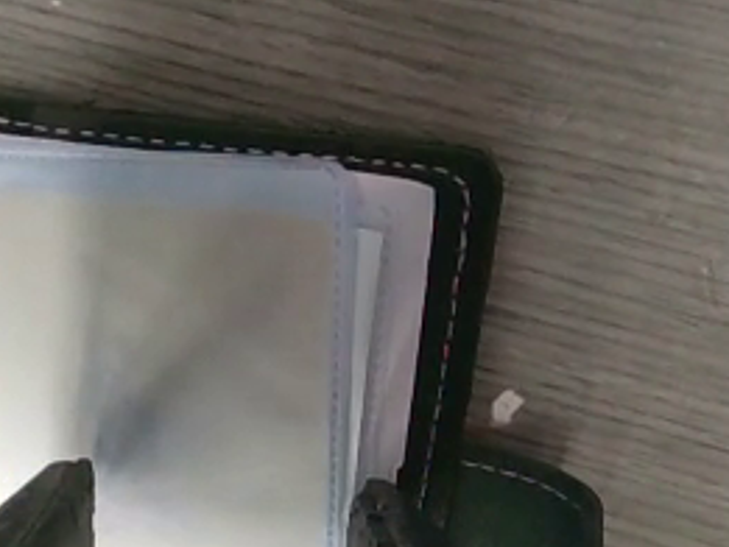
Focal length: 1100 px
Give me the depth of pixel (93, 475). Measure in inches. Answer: 5.9 in.
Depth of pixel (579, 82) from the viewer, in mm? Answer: 132 mm.
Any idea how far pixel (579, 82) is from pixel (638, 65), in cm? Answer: 0.7 cm.
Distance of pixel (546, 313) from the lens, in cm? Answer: 14.2 cm.
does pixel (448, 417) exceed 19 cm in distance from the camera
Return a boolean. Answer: False
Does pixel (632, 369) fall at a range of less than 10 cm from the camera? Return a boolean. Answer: False
